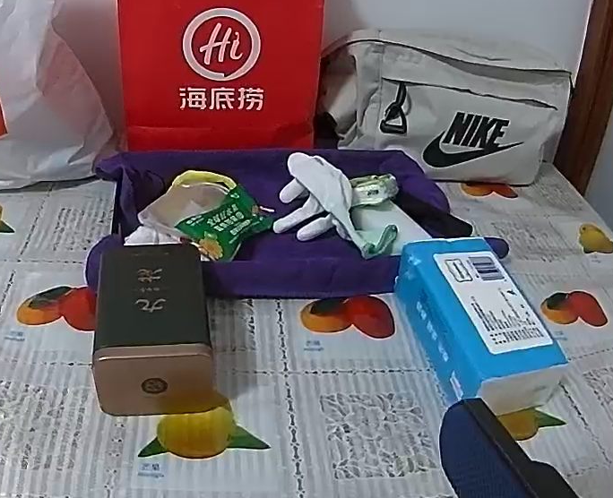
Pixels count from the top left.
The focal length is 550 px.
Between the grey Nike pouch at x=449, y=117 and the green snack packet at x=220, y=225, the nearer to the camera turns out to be the green snack packet.
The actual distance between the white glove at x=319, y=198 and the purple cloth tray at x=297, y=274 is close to 8.5 centimeters.
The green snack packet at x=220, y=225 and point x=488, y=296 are 24.6 centimeters apart.
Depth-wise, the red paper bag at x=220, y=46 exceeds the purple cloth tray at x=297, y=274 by 9.9 centimeters.
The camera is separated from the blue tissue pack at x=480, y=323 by 40.7 centimeters.
